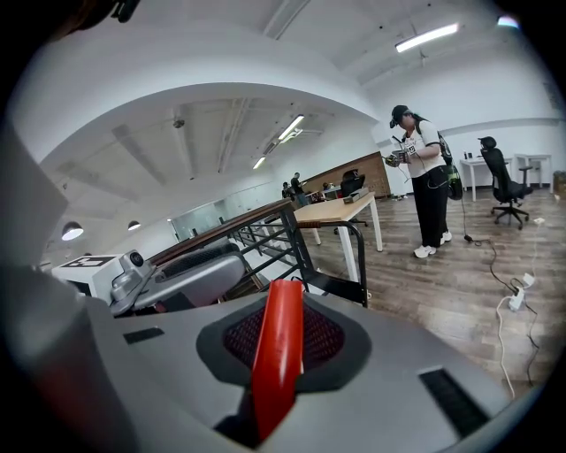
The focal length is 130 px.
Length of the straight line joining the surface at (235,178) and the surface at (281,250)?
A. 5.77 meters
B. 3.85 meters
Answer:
A. 5.77 meters
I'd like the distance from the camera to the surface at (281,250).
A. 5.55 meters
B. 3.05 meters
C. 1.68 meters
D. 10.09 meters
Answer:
C. 1.68 meters
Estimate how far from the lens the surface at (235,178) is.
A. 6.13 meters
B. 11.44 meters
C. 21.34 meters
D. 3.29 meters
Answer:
A. 6.13 meters
